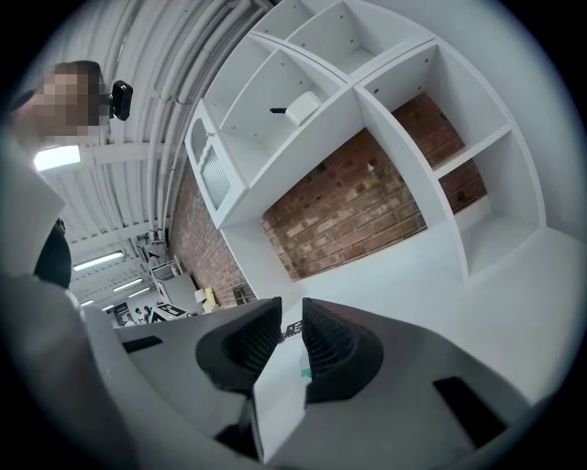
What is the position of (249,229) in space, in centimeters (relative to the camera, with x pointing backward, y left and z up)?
(-72.7, 23.7, 1.5)

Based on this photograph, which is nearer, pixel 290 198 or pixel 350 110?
pixel 350 110

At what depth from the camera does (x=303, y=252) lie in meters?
0.77

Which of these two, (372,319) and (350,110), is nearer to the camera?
(372,319)

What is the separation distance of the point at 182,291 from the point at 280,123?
271.8 centimetres

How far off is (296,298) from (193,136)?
106.1 cm

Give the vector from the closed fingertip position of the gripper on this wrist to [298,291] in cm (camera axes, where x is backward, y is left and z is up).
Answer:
(-62.8, -3.2, -27.4)

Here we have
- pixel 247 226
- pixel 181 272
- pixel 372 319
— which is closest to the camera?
pixel 372 319

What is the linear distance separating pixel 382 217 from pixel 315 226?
31.8 cm

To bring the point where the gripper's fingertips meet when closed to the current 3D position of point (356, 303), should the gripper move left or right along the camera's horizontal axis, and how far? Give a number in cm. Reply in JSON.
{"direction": "right", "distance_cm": 21.0}

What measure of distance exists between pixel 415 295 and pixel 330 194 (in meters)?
0.50

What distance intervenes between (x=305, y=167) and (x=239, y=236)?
445 millimetres

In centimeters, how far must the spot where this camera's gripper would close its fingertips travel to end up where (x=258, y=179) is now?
39.4

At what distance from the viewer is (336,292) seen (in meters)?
0.56

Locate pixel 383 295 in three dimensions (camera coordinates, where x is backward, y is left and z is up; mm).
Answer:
(-358, -273, -190)

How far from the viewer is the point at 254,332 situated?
0.07 metres

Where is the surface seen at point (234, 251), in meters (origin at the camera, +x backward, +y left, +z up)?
(-0.609, 0.275, -0.085)

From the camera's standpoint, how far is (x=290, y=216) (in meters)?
0.76

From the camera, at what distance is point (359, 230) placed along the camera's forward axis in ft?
1.92

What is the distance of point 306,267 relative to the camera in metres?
0.78

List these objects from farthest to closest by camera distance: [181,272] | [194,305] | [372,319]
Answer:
[181,272] > [194,305] > [372,319]

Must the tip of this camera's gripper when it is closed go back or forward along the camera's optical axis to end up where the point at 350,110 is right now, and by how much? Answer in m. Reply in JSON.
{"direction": "forward", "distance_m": 0.181}

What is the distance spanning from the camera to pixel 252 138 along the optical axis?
59.6 centimetres

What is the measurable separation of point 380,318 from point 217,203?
2.131ft

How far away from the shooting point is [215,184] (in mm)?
536

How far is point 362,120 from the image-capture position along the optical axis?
353mm
